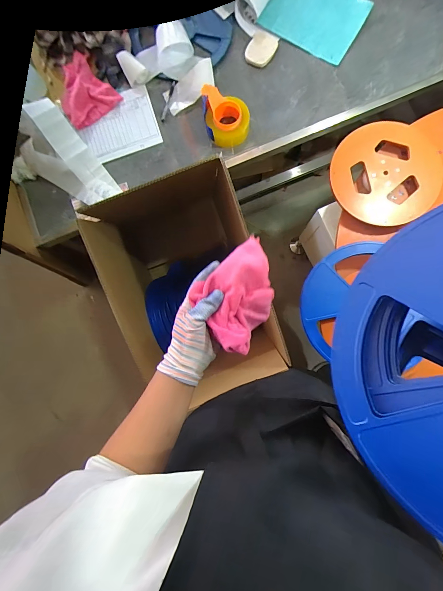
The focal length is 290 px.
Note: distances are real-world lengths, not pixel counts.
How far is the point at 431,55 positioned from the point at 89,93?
1.049 meters

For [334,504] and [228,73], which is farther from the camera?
[228,73]

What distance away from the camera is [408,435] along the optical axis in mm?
281

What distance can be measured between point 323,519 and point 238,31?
122.6 cm

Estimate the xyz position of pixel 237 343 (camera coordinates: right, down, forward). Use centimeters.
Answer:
(2.1, 6.3, 38.2)

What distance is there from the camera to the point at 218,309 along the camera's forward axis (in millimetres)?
412

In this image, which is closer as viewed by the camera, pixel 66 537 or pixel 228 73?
pixel 66 537

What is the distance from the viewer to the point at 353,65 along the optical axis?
0.881 meters

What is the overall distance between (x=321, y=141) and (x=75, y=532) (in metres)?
1.406

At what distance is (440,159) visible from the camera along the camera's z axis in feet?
2.420

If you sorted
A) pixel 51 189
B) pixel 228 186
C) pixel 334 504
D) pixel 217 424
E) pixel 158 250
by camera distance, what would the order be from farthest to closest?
pixel 158 250 → pixel 51 189 → pixel 228 186 → pixel 217 424 → pixel 334 504

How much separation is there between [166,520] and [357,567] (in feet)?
0.446

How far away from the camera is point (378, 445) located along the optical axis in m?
0.292

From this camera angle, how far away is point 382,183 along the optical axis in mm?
754

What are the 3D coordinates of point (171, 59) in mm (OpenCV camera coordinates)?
(-160, -748, 913)

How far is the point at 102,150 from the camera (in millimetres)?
974

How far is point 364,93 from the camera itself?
87.2cm

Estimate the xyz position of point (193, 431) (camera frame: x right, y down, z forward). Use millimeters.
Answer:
(-45, 222, 473)

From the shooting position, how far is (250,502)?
0.210 m

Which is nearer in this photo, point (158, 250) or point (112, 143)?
point (112, 143)

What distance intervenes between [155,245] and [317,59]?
834 millimetres

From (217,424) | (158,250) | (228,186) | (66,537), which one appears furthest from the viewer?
(158,250)

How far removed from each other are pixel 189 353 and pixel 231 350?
0.059 m
